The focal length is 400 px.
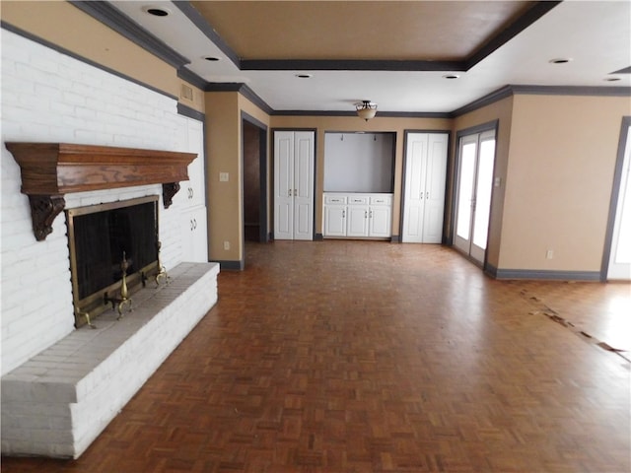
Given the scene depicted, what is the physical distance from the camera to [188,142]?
4918mm

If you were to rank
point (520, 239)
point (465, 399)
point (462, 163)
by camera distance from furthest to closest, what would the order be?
point (462, 163), point (520, 239), point (465, 399)

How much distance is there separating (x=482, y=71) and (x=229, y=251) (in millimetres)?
3905

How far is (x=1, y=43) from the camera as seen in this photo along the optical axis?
6.25 feet

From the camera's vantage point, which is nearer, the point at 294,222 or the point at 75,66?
the point at 75,66

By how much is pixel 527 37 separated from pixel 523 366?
2.62 m

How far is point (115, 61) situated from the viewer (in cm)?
290

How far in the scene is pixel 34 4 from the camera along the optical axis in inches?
83.0

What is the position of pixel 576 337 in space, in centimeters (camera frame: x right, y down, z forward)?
(237, 92, 367)

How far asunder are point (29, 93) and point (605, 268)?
21.4 ft

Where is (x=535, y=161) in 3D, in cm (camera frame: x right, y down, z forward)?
(291, -100, 534)

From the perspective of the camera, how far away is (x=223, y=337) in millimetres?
3512

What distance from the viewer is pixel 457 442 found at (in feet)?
7.30

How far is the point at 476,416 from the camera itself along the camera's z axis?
8.09 ft

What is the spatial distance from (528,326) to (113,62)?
166 inches

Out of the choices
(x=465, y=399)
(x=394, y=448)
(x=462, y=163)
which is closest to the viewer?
(x=394, y=448)

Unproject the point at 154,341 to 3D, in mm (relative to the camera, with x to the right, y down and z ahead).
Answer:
(-1146, 746, 2873)

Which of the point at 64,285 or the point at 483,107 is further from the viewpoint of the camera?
the point at 483,107

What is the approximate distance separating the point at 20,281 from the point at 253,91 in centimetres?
448

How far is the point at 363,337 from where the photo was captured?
3578 mm

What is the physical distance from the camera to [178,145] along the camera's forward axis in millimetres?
4496

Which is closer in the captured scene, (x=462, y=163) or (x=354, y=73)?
(x=354, y=73)

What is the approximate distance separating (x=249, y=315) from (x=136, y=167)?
1.84m
